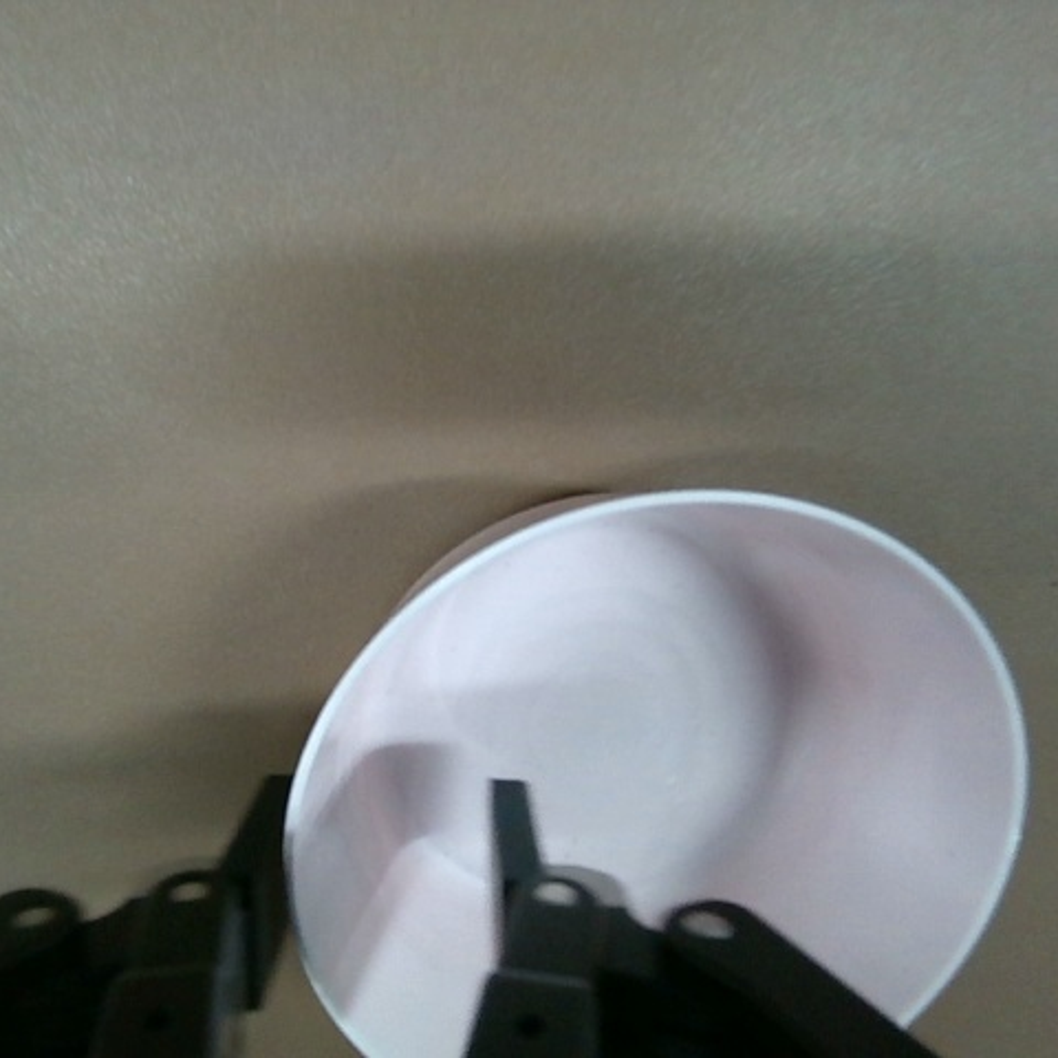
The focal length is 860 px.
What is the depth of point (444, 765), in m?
0.165
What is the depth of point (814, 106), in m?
0.146
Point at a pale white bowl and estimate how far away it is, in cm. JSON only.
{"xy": [746, 704], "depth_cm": 16.4}
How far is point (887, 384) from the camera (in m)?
0.162
